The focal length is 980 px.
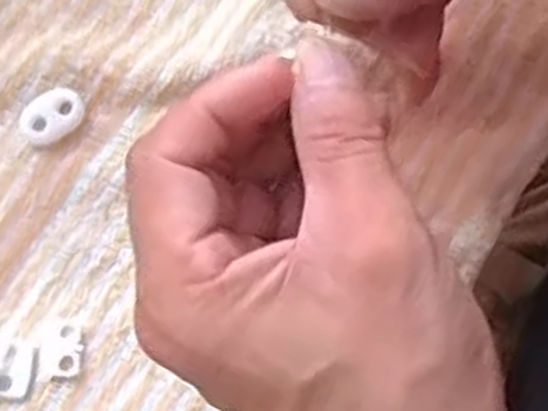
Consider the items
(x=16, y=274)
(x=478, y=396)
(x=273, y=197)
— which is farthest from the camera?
(x=16, y=274)

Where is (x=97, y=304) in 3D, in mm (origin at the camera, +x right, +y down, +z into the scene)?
(-58, 32, 317)

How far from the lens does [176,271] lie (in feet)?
0.763

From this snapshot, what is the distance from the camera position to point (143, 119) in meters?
0.328

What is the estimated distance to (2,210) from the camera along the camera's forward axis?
0.322 meters

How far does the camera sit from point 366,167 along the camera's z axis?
0.238m

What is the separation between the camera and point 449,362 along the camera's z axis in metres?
0.229

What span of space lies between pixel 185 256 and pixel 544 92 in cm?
16.2

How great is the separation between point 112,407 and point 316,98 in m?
0.127

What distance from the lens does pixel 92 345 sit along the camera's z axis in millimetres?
314

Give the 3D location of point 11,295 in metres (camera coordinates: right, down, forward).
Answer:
(-0.086, 0.030, 0.315)

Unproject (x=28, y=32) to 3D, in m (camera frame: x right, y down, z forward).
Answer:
(-0.085, -0.059, 0.334)

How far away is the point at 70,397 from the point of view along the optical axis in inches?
12.17

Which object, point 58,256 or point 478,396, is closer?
point 478,396

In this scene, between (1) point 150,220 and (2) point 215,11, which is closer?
(1) point 150,220

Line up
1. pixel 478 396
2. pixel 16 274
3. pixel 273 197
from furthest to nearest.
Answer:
1. pixel 16 274
2. pixel 273 197
3. pixel 478 396

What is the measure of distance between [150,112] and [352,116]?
10.3 cm

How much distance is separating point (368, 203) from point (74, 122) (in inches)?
5.15

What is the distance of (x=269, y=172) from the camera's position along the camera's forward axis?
0.916ft

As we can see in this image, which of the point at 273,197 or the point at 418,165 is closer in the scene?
the point at 273,197

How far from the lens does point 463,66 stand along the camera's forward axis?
1.110ft

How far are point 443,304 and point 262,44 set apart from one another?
13.5 cm

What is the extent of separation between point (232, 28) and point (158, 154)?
0.107 metres
